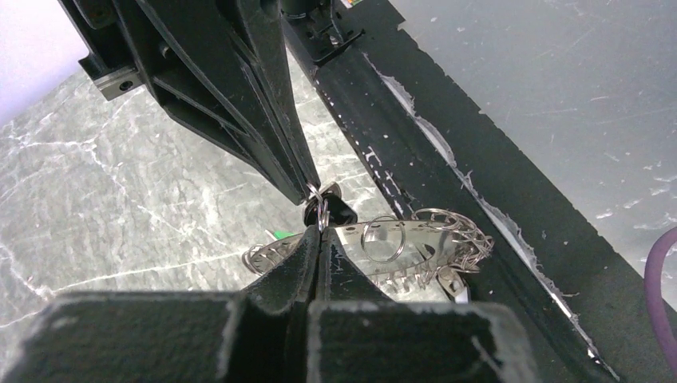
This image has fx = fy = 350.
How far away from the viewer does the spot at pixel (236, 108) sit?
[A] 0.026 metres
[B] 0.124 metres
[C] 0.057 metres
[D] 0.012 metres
B

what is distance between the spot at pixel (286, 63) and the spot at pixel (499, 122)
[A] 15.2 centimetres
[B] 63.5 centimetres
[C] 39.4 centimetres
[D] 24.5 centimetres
D

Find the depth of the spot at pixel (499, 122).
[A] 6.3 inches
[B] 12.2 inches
B

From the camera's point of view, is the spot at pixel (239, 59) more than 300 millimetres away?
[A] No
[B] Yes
A

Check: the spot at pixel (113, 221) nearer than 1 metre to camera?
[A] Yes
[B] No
A

